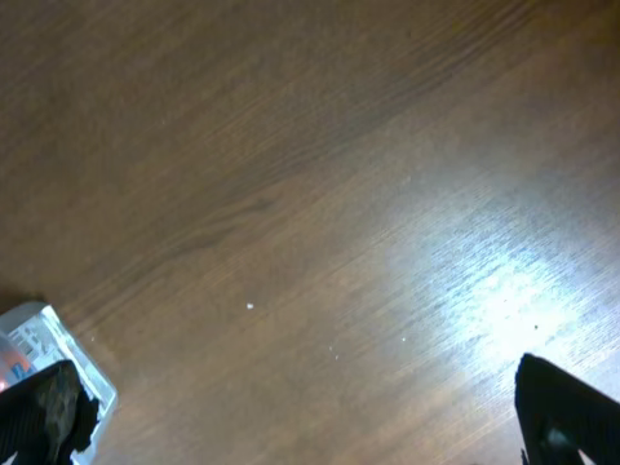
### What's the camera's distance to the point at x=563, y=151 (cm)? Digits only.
35.2

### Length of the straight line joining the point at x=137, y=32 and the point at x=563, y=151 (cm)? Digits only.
34.5

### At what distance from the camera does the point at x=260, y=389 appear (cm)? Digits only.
35.9

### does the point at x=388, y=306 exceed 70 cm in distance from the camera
no

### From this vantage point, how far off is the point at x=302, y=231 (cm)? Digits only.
33.7

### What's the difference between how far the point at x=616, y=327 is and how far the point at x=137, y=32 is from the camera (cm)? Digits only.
9.6

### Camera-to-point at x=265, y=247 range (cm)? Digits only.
33.6

